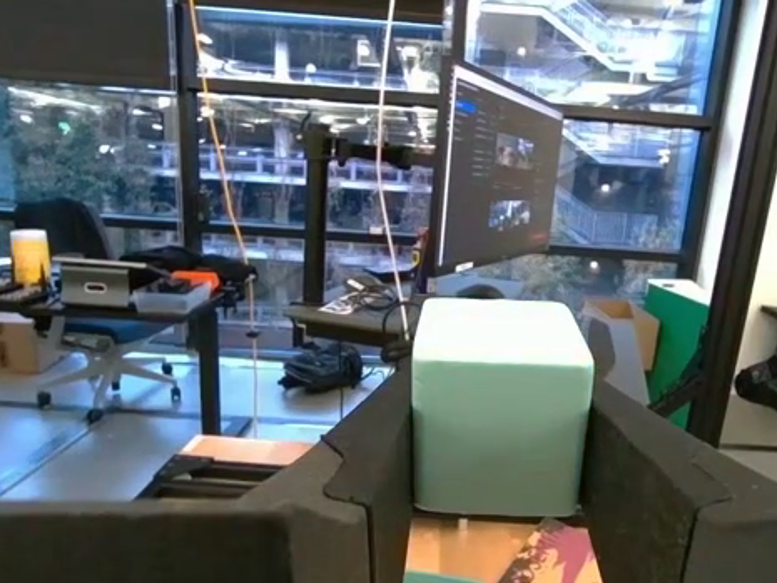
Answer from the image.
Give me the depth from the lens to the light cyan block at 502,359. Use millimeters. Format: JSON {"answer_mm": 87}
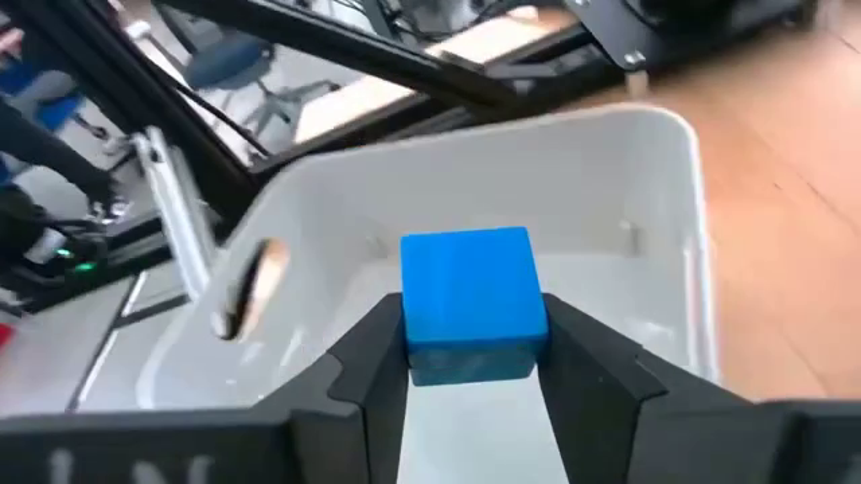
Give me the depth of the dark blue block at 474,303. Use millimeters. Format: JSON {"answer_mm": 91}
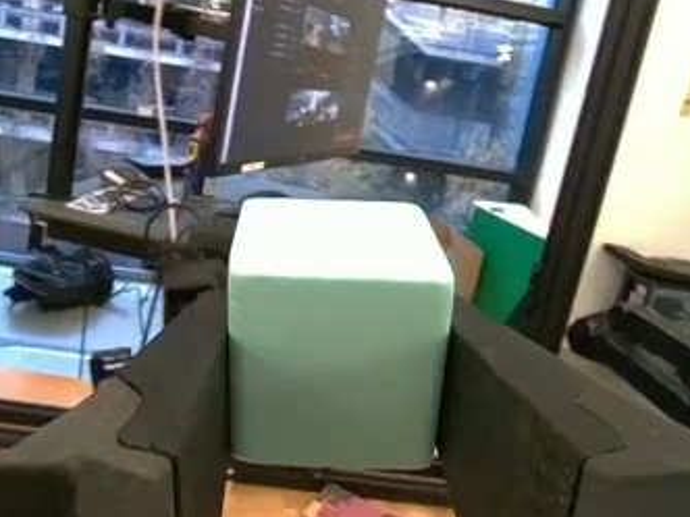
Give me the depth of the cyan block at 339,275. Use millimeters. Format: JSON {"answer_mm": 88}
